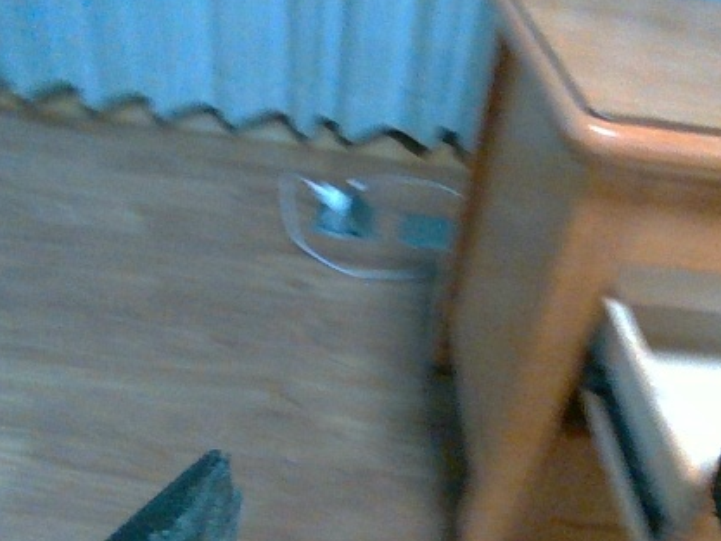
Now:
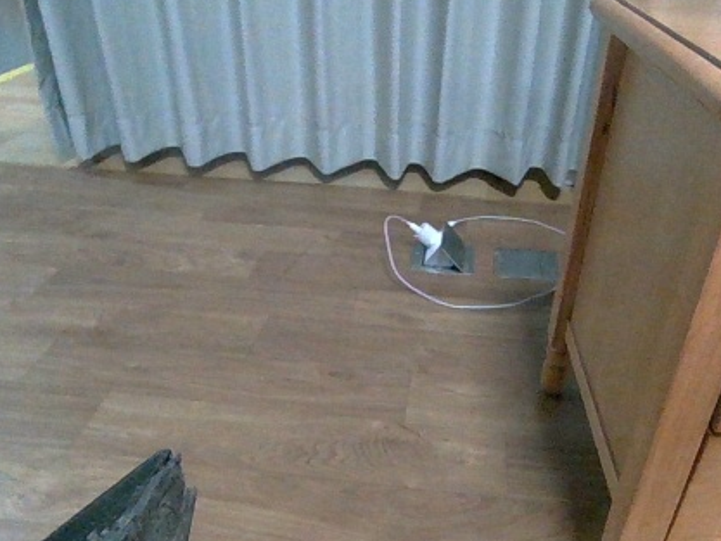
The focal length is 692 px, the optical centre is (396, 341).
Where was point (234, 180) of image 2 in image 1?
[133, 125]
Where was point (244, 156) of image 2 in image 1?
[146, 100]
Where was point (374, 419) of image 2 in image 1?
[260, 389]
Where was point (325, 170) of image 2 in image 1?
[233, 120]
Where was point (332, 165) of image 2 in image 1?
[240, 115]
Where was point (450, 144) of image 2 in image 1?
[363, 101]
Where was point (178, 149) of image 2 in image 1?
[73, 88]
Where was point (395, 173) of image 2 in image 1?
[305, 128]
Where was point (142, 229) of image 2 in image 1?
[30, 175]
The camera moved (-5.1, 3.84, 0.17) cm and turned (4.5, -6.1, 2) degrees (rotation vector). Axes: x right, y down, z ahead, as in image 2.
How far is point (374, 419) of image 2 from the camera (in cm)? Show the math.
In image 1: (260, 389)
Lens distortion: small
With the camera's turn undone = (260, 389) rotated by (-4.5, 6.1, -2) degrees = (337, 446)
Shift in x = 337 - 374 = -37 px
Pixels from centre = 337 - 396 = -59 px
Depth = (focal length * move right - pixels from centre * move ahead) / shift = (692 * (-5.1) - (-59) * 0.17) / (-37) = (-3529.2 - (-10.03)) / (-37) = -3519.17 / (-37) = 95.1 cm
